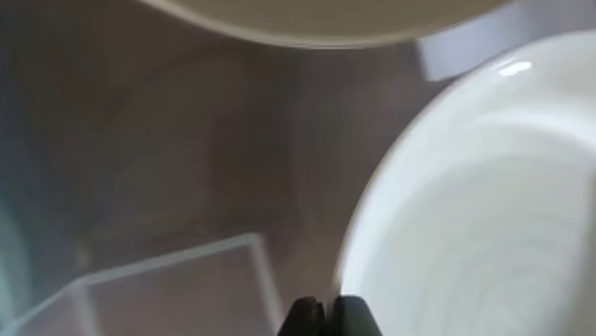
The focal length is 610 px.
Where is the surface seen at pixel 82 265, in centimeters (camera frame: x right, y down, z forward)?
(-8.1, 3.6, 24.0)

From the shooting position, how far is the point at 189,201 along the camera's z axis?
0.236 meters

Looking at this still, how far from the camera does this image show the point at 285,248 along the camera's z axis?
0.240 metres

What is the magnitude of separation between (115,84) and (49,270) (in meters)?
0.075

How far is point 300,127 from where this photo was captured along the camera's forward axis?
0.233m

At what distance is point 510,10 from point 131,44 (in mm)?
143

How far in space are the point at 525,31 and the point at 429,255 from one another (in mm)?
134

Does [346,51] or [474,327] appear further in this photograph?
[346,51]

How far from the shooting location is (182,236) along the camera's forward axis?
238 millimetres

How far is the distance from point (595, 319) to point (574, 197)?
1.11 inches

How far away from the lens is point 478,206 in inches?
5.15

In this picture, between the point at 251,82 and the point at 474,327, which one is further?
the point at 251,82

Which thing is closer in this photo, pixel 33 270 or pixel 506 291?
pixel 506 291

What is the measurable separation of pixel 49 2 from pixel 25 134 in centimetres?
4.9

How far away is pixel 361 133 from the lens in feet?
0.767

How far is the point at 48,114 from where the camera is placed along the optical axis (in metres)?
0.231

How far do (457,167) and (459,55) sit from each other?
11.2cm

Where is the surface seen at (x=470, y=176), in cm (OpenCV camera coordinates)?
(3.7, 0.2, 13.0)

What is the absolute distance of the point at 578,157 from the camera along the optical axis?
0.131 m

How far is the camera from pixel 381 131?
0.767 feet

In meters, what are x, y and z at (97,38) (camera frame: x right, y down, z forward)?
(-0.073, -0.048, 0.226)
